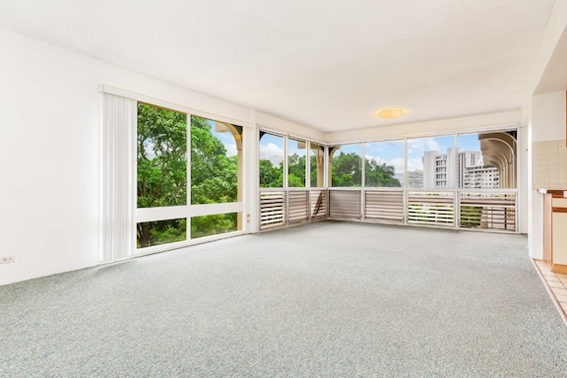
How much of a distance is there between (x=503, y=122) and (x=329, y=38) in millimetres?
4996

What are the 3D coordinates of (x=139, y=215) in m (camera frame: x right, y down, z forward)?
(-1.99, 0.36, 3.94)

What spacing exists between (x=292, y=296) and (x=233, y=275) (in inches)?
34.6

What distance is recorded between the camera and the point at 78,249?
336cm

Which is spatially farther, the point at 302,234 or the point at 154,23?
the point at 302,234

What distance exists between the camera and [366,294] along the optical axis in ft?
8.02

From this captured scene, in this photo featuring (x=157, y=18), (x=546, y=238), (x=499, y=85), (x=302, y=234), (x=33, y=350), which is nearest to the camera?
(x=33, y=350)

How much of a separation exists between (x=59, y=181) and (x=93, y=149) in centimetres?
52

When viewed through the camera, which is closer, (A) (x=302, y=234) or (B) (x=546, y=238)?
(B) (x=546, y=238)

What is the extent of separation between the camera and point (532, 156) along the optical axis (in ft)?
11.6

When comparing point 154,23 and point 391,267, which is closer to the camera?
point 154,23

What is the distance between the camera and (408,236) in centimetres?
526

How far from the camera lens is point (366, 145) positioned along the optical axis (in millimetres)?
7616

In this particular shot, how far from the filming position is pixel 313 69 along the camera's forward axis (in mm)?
3745

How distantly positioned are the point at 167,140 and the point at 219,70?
6.11 ft

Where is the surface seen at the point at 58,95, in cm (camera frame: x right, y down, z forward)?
(-252, -105, 320)

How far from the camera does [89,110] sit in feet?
11.3

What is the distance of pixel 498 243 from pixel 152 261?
530 cm

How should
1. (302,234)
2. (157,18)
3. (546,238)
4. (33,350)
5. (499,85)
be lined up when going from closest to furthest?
(33,350) < (157,18) < (546,238) < (499,85) < (302,234)

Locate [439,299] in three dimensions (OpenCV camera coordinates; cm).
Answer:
(129, 91, 231)

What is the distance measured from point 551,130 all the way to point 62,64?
5.90 m

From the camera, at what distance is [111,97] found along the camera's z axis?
3623 mm

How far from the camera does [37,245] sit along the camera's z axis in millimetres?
3065
